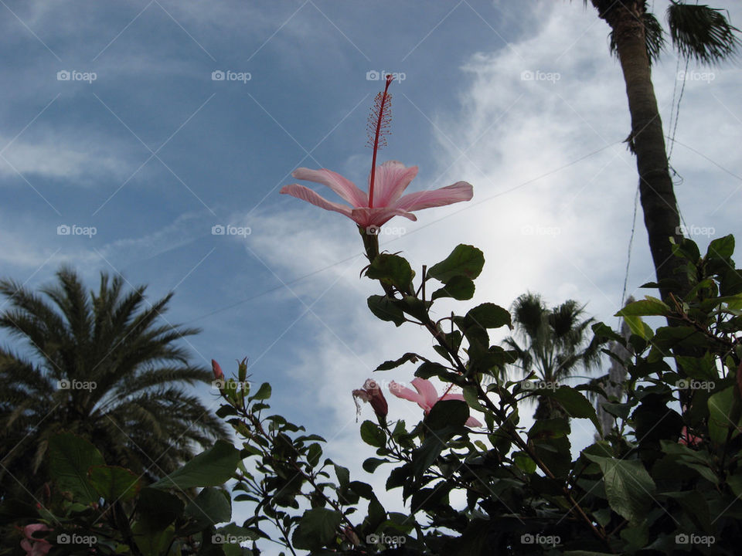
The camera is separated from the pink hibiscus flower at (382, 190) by 61.1 cm.
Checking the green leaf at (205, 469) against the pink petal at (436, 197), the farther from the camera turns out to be the pink petal.
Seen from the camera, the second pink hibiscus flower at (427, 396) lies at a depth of 71.0 cm.
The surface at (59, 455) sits 48.0 cm from the camera.
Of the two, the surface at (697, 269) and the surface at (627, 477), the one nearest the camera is the surface at (627, 477).
